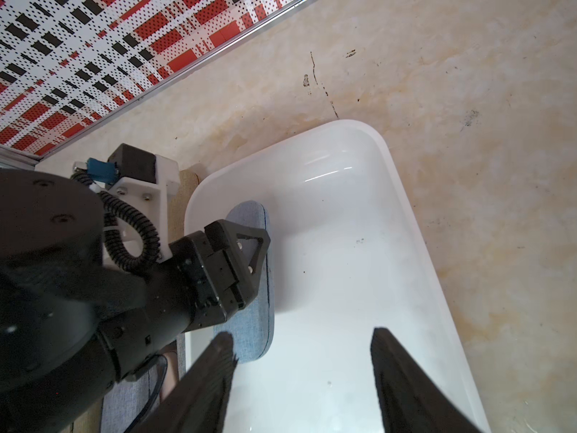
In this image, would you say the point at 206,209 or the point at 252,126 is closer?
the point at 206,209

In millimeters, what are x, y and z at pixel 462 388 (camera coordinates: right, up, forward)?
(125, -115, 169)

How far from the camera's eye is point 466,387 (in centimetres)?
16.7

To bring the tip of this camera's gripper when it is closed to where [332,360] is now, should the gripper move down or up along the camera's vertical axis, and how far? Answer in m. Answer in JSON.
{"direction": "down", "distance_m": 0.096}

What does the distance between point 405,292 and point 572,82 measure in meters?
0.284

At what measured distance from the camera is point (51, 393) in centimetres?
11.3

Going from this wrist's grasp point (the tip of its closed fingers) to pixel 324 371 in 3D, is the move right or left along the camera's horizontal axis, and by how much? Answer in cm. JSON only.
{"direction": "right", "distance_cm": 3.5}

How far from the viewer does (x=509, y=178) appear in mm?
251

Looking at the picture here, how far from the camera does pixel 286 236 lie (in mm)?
321

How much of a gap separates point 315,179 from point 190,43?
1.359 feet

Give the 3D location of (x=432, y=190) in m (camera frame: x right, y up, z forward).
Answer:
(0.169, 0.029, 0.276)

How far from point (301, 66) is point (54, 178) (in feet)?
1.285

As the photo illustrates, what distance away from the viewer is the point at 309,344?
277 millimetres

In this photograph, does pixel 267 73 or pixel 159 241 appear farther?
pixel 267 73

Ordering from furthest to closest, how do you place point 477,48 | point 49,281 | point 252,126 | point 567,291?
point 252,126 → point 477,48 → point 567,291 → point 49,281

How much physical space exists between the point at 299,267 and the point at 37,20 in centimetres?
59.8

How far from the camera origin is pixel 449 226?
26.0 cm

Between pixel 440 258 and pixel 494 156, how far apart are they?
12.5cm

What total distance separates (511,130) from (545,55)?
0.098 meters

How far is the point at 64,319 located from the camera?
4.05 inches

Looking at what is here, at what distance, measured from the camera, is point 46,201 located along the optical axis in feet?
0.356

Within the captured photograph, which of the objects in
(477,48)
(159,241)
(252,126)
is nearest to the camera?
(159,241)

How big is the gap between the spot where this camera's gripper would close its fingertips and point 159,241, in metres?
0.124

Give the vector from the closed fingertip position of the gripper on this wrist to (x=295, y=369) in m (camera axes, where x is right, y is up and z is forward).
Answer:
(0.004, -0.112, 0.182)

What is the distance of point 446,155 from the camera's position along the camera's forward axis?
28.1cm

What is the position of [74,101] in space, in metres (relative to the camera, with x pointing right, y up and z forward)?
(-0.489, 0.246, 0.574)
